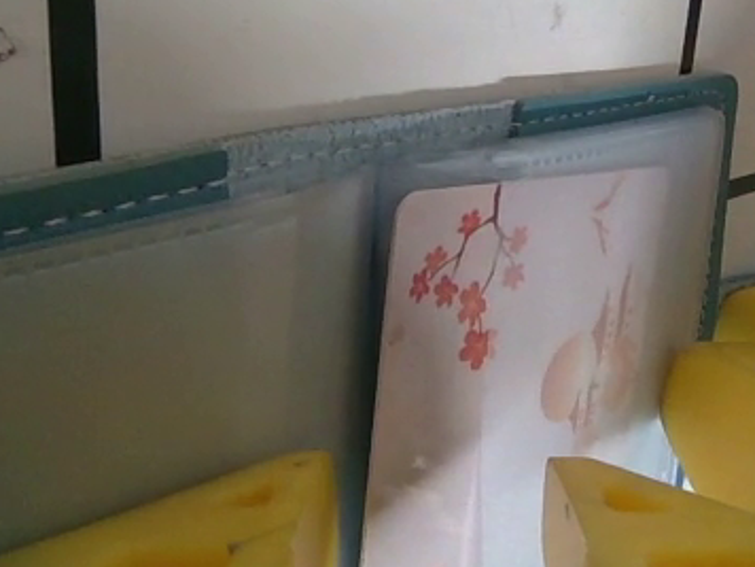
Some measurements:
fingertip plane to the pale pink-flowered card	2.0 cm
offset from gripper axis to the pale pink-flowered card	Right: 1.0 cm; up: 0.4 cm
